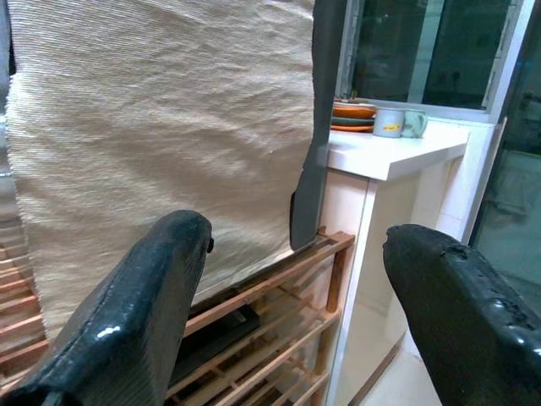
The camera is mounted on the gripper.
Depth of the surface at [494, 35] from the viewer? 962 millimeters.
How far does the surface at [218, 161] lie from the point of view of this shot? 372 millimeters.
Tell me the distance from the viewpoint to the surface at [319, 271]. 745 millimeters.
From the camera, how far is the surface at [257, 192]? 438 millimeters.
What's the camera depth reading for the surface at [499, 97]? 933 millimeters.
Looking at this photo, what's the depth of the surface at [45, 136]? 259 millimeters.
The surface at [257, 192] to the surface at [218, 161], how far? 84 millimeters.
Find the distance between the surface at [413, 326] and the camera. 88 millimeters.
